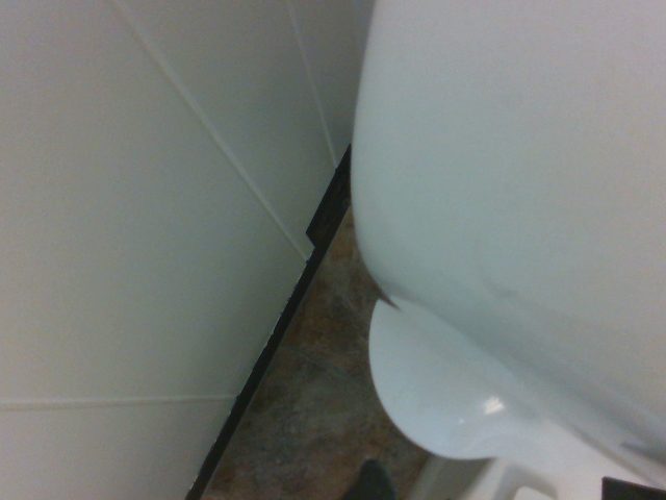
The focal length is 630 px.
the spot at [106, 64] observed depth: 29.4 cm.
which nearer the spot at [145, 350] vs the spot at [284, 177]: The spot at [145, 350].
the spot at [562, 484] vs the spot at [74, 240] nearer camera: The spot at [74, 240].
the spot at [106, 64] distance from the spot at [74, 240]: 9.1 cm.
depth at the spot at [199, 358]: 55.7 cm.
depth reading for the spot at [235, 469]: 79.9 cm.
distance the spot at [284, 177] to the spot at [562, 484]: 32.5 cm.
